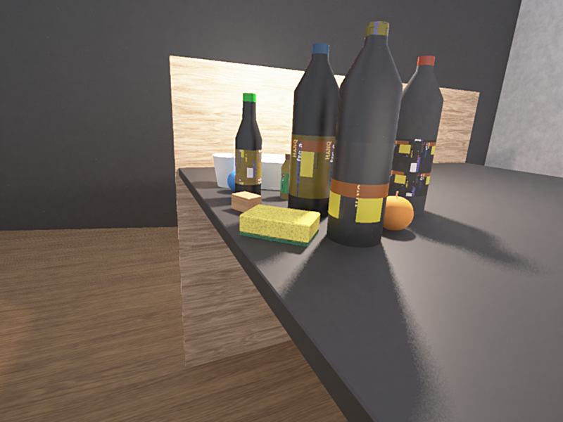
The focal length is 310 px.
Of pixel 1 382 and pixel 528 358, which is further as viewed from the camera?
pixel 1 382

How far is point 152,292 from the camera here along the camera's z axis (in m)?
1.924

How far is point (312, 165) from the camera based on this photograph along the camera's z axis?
572 mm

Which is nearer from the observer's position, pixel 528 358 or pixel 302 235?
pixel 528 358

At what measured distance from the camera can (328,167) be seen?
1.910 ft

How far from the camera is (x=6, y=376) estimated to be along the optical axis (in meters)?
1.273

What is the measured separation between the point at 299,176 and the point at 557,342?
41.6 cm

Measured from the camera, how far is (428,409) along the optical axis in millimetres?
207

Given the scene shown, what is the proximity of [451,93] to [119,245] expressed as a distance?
8.395 feet

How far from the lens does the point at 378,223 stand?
18.56 inches

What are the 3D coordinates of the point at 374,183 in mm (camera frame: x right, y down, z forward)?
(132, -40, 445)

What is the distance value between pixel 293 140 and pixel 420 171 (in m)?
0.269

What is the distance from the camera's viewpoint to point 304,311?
30.7 centimetres

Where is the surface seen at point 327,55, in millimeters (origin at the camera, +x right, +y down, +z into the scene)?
(82, -276, 553)

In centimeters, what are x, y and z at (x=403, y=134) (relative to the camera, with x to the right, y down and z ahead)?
(24.6, -15.4, 62.8)

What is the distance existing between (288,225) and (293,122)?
221 millimetres

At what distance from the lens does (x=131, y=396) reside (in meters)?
1.211

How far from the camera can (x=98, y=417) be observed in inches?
44.13

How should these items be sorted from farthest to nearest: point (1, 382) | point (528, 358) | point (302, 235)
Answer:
point (1, 382) > point (302, 235) > point (528, 358)

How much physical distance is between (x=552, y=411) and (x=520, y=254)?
328 mm

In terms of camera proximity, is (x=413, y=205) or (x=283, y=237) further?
(x=413, y=205)

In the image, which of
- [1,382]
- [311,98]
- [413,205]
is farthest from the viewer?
[1,382]

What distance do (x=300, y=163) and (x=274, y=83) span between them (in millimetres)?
714
